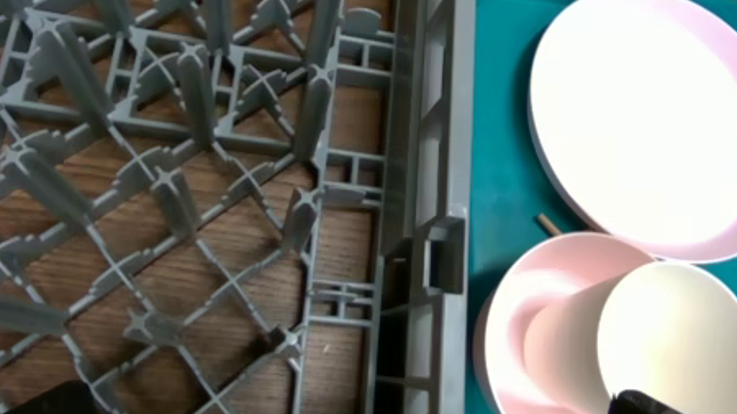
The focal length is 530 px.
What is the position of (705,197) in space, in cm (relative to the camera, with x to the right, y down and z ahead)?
(21.4, -0.6, 34.1)

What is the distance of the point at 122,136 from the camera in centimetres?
27.3

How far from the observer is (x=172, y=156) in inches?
10.28

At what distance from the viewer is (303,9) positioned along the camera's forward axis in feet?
1.02

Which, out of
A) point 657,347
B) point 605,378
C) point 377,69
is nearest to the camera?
point 605,378

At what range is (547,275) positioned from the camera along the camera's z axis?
0.29 m

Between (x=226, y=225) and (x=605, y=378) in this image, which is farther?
(x=226, y=225)

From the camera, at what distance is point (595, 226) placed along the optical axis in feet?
1.01

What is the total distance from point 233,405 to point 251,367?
0.96 inches

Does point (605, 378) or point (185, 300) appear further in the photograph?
point (185, 300)

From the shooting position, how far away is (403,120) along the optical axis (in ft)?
0.91

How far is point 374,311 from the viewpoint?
0.27 metres

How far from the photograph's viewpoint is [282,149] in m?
0.28

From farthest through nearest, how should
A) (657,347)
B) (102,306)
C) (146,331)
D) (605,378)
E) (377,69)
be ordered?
1. (377,69)
2. (102,306)
3. (657,347)
4. (605,378)
5. (146,331)

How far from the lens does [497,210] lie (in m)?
0.31

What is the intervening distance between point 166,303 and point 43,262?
0.06 meters

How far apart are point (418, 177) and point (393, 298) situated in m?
0.07

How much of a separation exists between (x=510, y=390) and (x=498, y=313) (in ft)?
0.16

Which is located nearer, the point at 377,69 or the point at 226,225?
the point at 226,225

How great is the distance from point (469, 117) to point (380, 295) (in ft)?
0.34

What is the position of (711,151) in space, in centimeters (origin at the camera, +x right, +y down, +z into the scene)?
(22.4, -3.6, 35.2)

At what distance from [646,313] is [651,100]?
18.5 centimetres

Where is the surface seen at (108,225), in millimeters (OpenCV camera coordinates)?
(-131, 9, 265)
